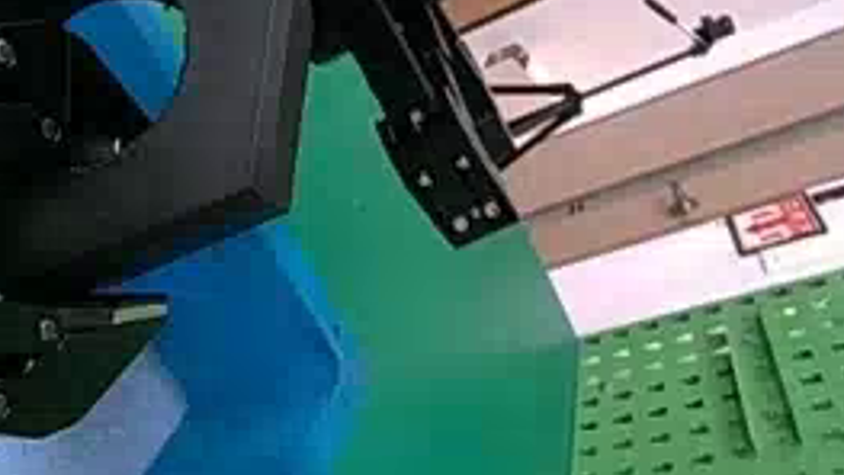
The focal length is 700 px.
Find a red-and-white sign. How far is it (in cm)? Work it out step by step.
Position in the image: (775, 223)
Edges: (737, 237), (813, 212)
Size in the image = √((813 - 737)² + (237 - 212)²) = 80 px
Real size ≈ 15.3 cm
Distance = focal length × real size / size in the image = 700 × 15.3 / 80 = 133.9 cm
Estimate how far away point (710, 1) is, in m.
2.470
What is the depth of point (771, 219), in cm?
143.0
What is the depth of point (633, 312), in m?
1.360
